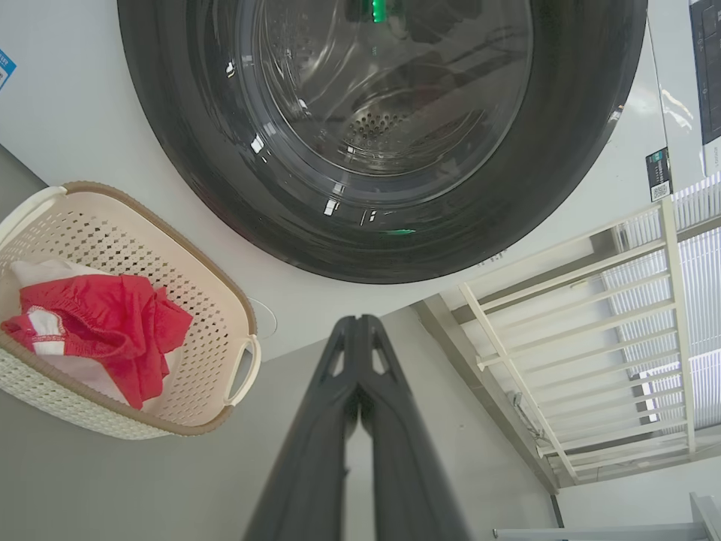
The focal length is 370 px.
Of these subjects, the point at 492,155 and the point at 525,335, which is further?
the point at 525,335

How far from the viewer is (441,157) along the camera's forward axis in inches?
16.87

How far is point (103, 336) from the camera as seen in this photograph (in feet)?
1.217

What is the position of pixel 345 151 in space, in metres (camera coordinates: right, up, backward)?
(-0.017, 0.150, -0.458)

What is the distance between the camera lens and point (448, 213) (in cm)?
43.1

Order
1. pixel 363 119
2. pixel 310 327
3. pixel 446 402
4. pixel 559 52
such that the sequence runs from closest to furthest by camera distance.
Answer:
pixel 559 52 < pixel 363 119 < pixel 310 327 < pixel 446 402

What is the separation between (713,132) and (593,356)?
171.8 centimetres

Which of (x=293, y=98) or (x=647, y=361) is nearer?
(x=293, y=98)

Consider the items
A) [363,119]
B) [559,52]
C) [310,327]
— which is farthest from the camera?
[310,327]

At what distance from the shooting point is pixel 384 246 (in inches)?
18.08

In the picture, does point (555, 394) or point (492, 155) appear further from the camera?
point (555, 394)

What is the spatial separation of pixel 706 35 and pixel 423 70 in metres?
0.271

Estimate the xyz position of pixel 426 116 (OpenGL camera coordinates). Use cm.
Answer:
(7.7, 17.8, -41.6)

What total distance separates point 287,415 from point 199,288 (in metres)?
0.312

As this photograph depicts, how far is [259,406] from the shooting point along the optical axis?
657mm

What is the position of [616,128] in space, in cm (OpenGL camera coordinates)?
(27.5, 15.3, -37.4)

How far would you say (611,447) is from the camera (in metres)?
2.173

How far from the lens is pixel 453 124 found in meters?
0.407

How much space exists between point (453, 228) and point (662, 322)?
1.801m

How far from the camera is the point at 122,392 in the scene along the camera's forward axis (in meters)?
0.397

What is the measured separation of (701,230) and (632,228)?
34.4cm

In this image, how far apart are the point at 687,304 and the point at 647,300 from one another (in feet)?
1.030

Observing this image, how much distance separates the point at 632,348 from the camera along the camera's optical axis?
5.666 ft
